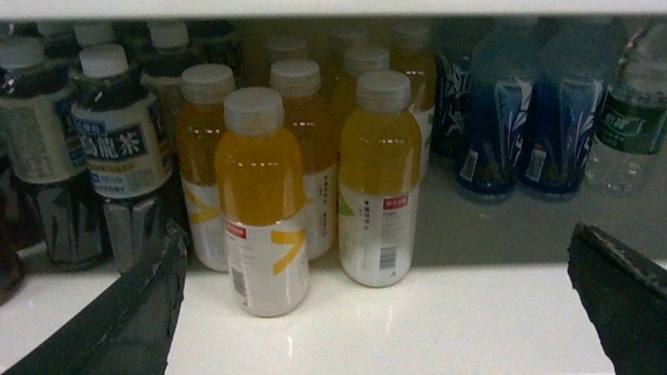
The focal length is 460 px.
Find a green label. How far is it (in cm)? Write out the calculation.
Position in the image: (635, 129)
Opposite edges: (630, 153), (639, 106)
Size in the image = √((639 - 630)² + (153 - 106)²) = 48 px
Real size ≈ 5.2 cm
Depth = focal length · real size / size in the image = 460 · 5.2 / 48 = 49.8 cm
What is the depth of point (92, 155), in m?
0.339
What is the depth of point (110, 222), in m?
0.368
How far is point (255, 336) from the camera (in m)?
0.371
